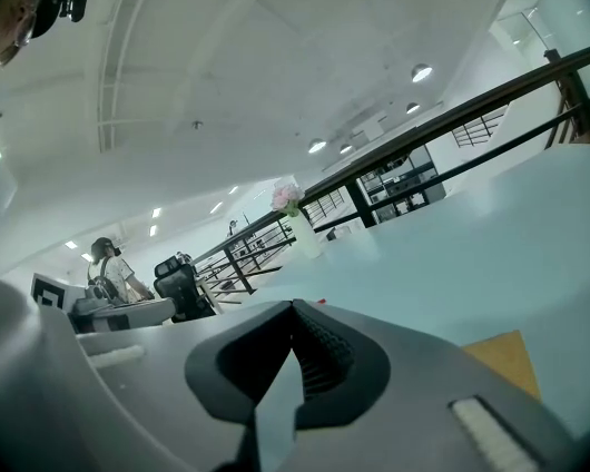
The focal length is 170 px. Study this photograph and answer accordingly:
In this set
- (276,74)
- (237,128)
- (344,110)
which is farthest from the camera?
(344,110)

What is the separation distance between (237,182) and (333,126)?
4148 millimetres

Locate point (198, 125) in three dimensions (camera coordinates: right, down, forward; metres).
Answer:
(-1.508, -1.705, 2.109)

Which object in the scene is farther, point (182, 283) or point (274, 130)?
point (274, 130)

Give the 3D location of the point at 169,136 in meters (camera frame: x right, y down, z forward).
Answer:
(-2.420, -1.876, 2.488)

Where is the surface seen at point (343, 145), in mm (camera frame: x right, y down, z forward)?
(1931, -3553, 6017)

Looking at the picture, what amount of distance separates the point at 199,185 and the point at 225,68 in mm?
2207

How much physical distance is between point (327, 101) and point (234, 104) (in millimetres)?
2672

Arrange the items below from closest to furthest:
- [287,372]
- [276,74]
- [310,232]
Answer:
[287,372]
[310,232]
[276,74]

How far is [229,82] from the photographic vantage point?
215.5cm

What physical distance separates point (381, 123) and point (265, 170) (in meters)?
4.784

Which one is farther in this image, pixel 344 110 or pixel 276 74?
pixel 344 110

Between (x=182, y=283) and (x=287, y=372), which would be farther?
(x=182, y=283)

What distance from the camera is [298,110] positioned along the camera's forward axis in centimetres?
381.9

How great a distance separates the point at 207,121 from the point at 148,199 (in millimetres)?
1936

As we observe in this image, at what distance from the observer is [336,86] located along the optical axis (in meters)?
3.322

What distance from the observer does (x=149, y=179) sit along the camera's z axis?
7.621 ft

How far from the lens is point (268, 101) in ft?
10.064

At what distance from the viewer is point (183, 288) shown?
167.4 cm

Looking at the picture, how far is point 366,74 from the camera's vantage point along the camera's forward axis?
306.9 centimetres

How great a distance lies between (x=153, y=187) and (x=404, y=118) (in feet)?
25.701

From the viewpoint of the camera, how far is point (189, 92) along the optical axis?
6.345ft

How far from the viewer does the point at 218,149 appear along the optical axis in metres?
3.336
